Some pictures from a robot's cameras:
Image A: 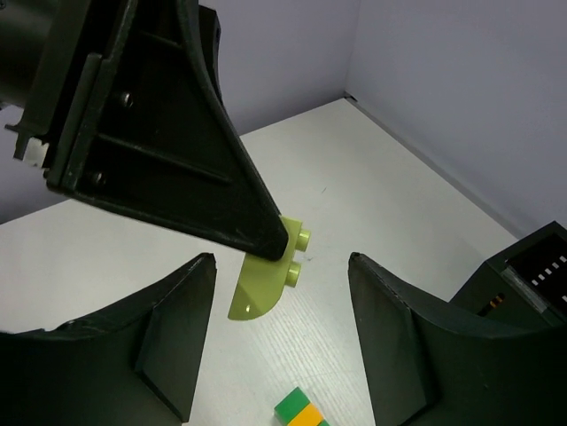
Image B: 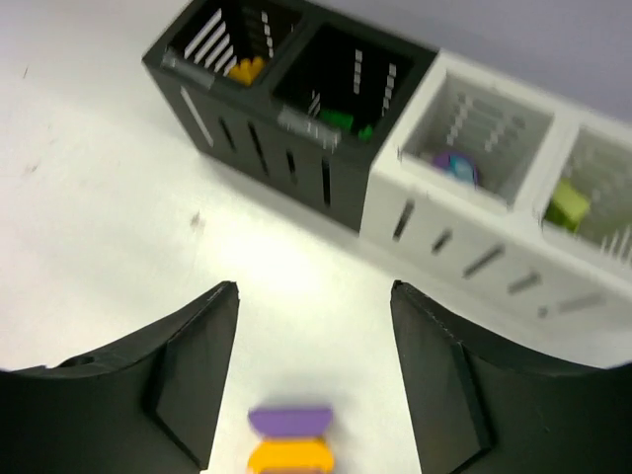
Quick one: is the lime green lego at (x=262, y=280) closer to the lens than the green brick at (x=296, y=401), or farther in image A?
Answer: Closer
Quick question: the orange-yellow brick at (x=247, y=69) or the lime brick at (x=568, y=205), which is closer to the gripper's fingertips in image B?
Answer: The lime brick
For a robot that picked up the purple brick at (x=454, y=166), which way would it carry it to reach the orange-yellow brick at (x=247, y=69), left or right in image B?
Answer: Left
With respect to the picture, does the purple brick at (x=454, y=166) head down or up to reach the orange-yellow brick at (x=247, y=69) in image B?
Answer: Up
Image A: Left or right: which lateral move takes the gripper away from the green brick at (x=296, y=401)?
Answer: Left
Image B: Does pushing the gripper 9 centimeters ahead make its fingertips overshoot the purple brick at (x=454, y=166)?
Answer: No
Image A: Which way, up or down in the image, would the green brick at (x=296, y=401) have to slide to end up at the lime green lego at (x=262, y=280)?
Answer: Up
